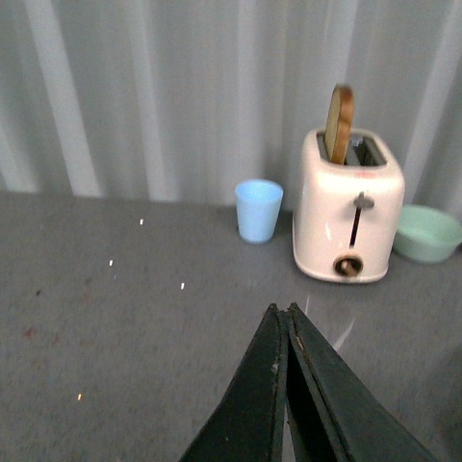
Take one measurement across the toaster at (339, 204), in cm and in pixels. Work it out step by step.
Physical span ≈ 13.6 cm
Endpoints: (297, 199), (399, 212)
Span in the image = sqrt((399 - 297)^2 + (212 - 199)^2) = 103 px
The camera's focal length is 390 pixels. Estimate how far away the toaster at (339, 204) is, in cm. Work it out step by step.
Distance = focal length * physical span / span in the image = 390 * 13.6 / 103 = 51.5 cm
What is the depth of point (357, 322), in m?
0.49
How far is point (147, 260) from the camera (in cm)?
59.3
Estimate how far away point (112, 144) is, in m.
0.73
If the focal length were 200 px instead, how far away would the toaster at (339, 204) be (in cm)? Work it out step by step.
Distance = focal length * physical span / span in the image = 200 * 13.6 / 103 = 26.4 cm
